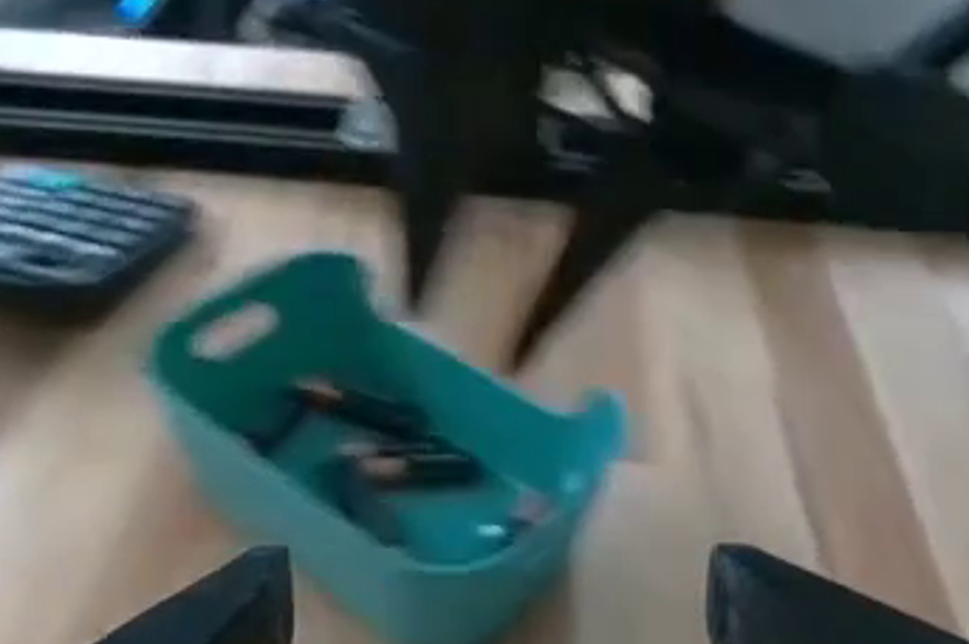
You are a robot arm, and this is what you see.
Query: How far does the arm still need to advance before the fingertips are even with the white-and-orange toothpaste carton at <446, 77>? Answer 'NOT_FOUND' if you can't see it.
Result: NOT_FOUND
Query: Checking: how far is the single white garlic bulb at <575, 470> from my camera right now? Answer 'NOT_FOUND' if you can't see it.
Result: NOT_FOUND
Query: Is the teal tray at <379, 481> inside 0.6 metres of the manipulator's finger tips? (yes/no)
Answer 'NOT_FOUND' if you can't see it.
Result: yes
